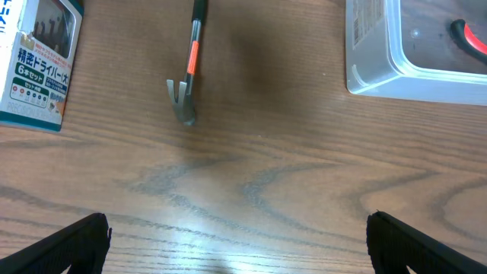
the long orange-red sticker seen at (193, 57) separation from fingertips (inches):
7.3
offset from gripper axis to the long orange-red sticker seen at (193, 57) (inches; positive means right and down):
(-1.9, -1.5)
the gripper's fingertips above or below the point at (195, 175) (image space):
below
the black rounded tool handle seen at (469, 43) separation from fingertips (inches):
13.9
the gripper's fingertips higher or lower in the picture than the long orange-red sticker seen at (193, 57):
lower
